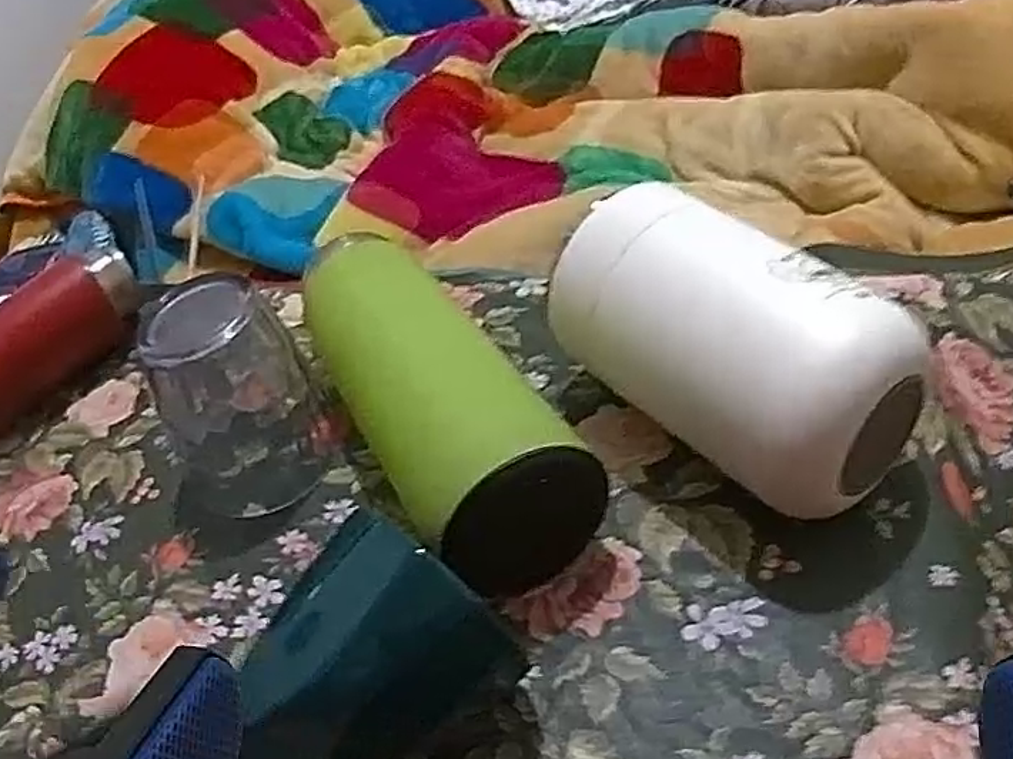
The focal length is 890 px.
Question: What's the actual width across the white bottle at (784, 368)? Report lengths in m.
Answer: 0.077

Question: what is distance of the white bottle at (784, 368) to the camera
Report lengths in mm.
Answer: 274

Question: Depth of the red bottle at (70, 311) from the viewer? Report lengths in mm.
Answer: 407

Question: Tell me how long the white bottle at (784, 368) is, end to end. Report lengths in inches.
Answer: 5.6

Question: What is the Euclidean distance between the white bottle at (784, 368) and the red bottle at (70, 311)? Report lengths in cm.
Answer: 36.6

